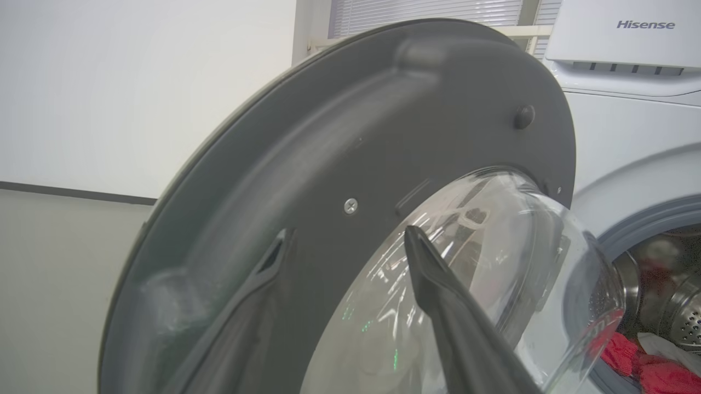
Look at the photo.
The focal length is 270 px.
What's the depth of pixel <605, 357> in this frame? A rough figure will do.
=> 15 inches
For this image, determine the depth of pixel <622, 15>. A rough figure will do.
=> 11 inches
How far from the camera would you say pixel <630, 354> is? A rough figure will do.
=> 15 inches
